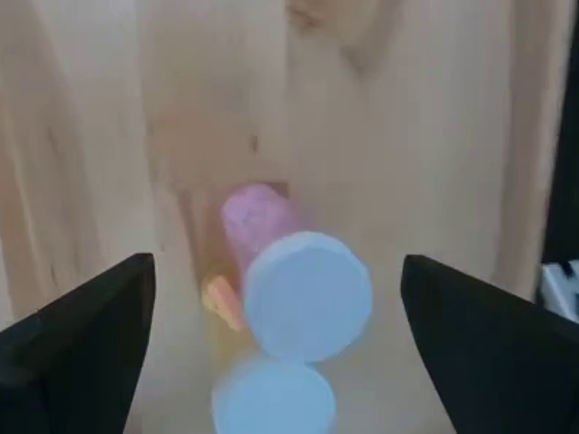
The distance separating the pink medicine bottle at (277, 268) from the fingertips is 2.0 centimetres.
